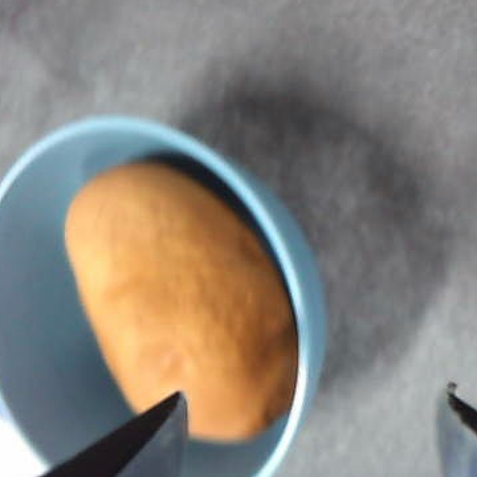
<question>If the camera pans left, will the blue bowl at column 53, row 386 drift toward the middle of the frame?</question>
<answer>Yes</answer>
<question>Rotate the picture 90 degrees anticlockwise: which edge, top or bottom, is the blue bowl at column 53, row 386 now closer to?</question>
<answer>Bottom</answer>
